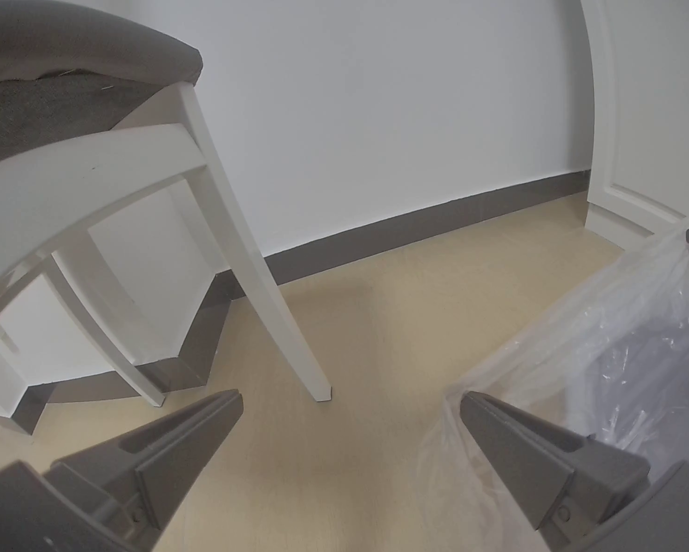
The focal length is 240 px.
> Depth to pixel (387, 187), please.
approximately 587 mm
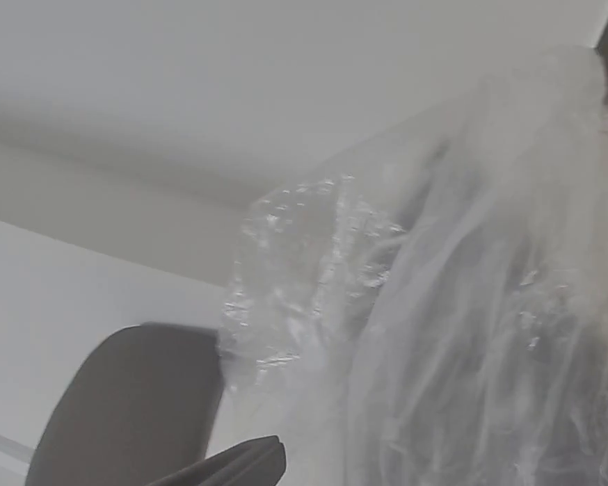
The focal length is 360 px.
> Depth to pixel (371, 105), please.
approximately 647 mm
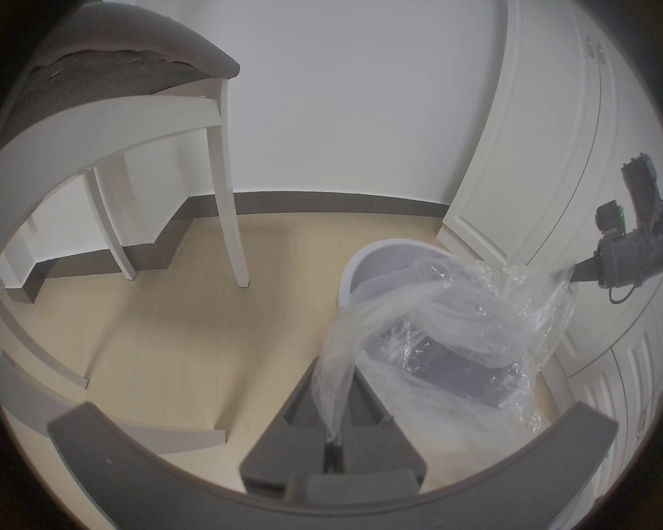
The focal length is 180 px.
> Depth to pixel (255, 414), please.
approximately 228 mm
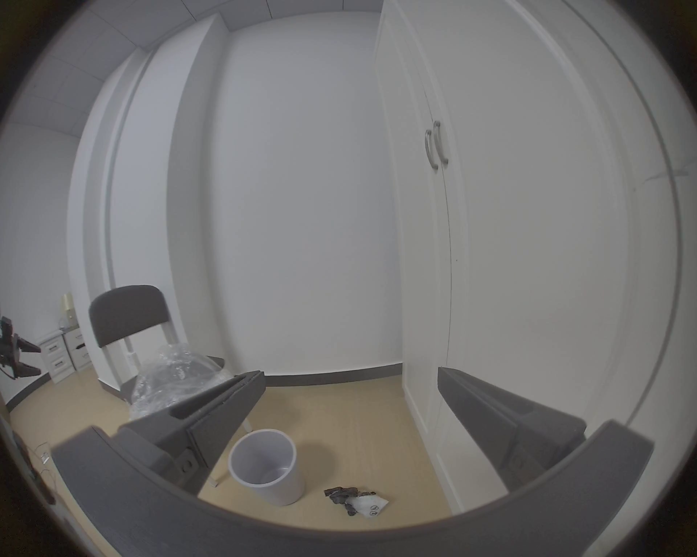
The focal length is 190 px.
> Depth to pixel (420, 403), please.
approximately 631 mm
